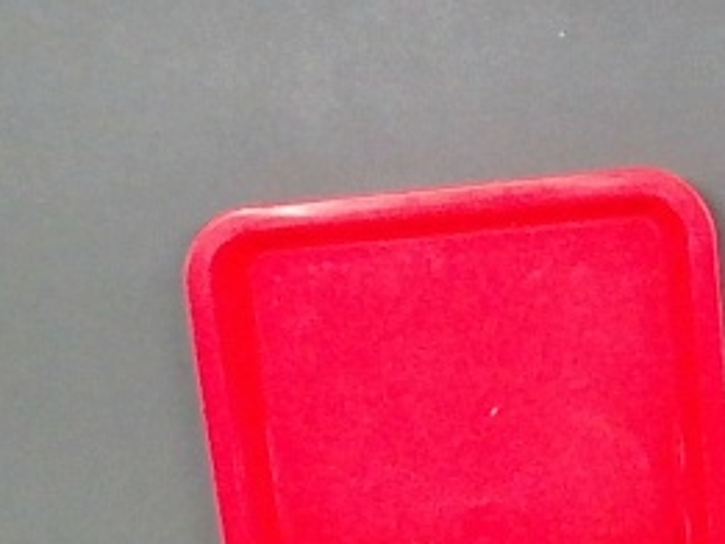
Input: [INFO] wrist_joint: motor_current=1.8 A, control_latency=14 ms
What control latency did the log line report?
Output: 14 ms
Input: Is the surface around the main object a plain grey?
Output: Yes, it's plain grey.
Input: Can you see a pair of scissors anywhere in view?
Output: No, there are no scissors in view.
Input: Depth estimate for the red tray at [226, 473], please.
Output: ~57.8 centimetres.
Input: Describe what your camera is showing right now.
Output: A bright red tray with rounded corners and a raised rim sits on a plain grey surface. Part of it runs out of view at the bottom of the picture. It looks empty apart from a tiny pale speck.
